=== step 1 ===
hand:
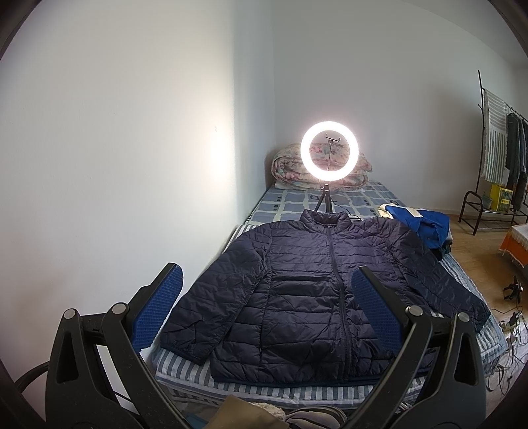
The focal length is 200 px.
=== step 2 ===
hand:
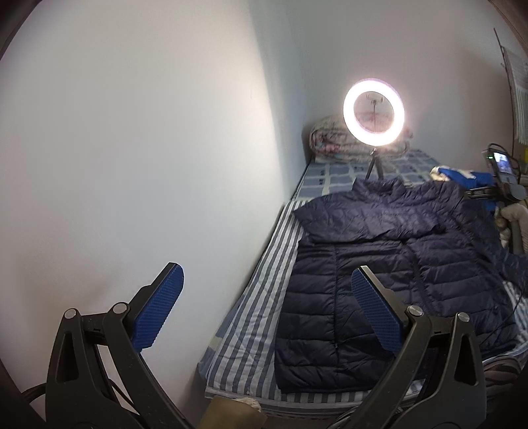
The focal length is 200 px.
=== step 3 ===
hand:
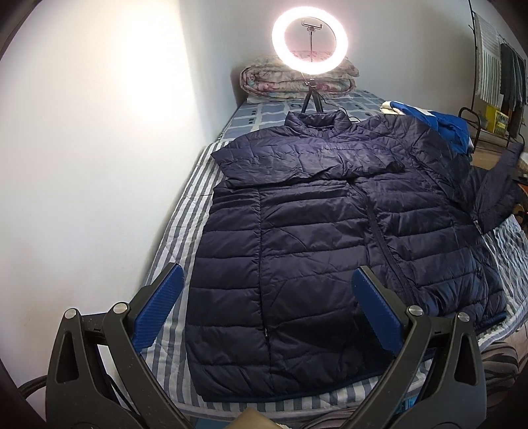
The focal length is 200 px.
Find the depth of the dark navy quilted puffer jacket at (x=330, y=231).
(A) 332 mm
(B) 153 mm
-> A
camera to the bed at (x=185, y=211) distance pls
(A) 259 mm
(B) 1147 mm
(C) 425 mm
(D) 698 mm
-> C
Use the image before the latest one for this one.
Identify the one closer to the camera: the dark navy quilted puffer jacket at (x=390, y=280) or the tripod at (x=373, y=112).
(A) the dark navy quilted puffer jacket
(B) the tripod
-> A
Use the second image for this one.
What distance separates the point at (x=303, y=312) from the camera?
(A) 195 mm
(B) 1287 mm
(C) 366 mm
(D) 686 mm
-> C
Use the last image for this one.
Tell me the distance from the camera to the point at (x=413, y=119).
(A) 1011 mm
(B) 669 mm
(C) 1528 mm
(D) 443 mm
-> D
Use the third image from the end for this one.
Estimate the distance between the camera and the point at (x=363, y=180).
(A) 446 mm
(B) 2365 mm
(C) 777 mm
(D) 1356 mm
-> D
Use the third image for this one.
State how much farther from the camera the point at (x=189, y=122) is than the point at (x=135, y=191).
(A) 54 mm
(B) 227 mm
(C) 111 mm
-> B
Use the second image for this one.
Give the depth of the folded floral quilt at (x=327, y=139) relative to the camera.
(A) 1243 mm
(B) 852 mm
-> A
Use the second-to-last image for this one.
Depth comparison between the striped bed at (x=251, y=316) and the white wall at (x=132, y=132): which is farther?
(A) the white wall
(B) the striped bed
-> B
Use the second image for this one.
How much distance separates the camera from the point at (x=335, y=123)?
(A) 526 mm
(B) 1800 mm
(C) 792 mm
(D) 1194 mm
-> D
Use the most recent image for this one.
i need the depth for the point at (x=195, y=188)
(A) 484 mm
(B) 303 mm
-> A
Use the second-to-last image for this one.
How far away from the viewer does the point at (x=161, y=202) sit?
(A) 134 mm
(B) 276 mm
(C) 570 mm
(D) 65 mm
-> B
